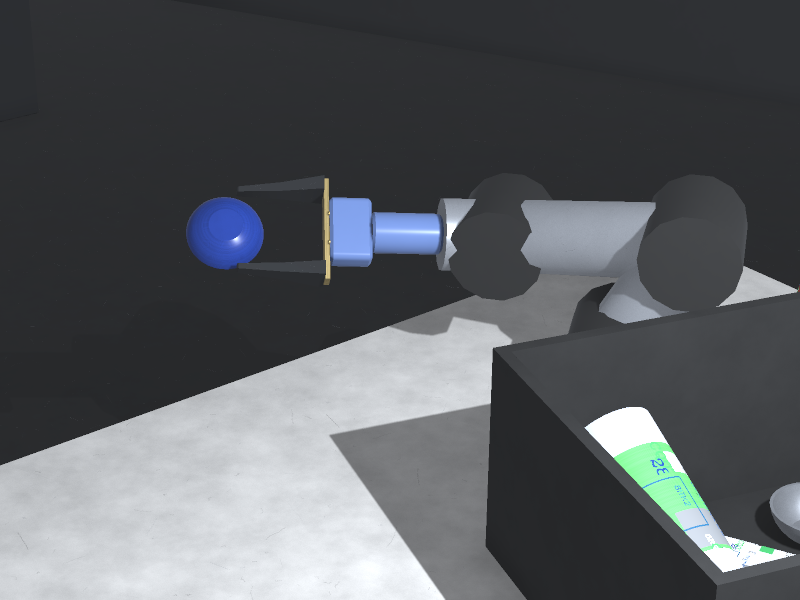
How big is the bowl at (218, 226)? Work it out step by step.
Actual size ≈ 8.1 cm
Endpoints: (199, 207), (251, 259)
Apparent size = √((251 - 199)² + (259 - 207)²) = 74 px
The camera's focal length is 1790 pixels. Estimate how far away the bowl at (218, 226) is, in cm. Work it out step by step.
Depth = focal length · actual size / apparent size = 1790 · 8.1 / 74 = 195.9 cm
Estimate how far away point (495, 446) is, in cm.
168.8
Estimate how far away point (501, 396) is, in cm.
165.5
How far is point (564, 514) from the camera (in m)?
1.563
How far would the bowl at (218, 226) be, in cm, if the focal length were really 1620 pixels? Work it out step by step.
Depth = focal length · actual size / apparent size = 1620 · 8.1 / 74 = 177.3 cm
